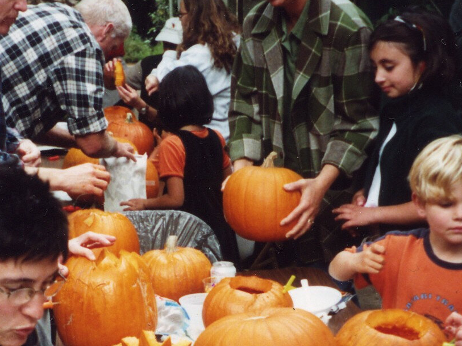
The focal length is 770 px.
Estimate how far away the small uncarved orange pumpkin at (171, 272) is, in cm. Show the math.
Edges: (169, 235), (191, 293)
Real span ≈ 25.5 cm
Apparent span = √((191 − 169)² + (293 − 235)²) = 62 px
Depth = focal length × real span / apparent span = 770 × 25.5 / 62 = 316.7 cm
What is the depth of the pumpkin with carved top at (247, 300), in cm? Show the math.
Edges: (202, 307), (287, 287)
Real span ≈ 28.2 cm
Apparent span = √((287 − 202)² + (307 − 287)²) = 87 px
Depth = focal length × real span / apparent span = 770 × 28.2 / 87 = 249.6 cm
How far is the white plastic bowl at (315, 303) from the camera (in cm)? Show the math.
Edges: (289, 293), (341, 297)
Real span ≈ 19.0 cm
Apparent span = √((341 − 289)² + (297 − 293)²) = 52 px
Depth = focal length × real span / apparent span = 770 × 19.0 / 52 = 281.3 cm
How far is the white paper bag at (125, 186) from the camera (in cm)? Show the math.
Edges: (121, 157), (121, 212)
Real span ≈ 32.0 cm
Apparent span = 212 − 157 = 55 px
Depth = focal length × real span / apparent span = 770 × 32.0 / 55 = 448.0 cm
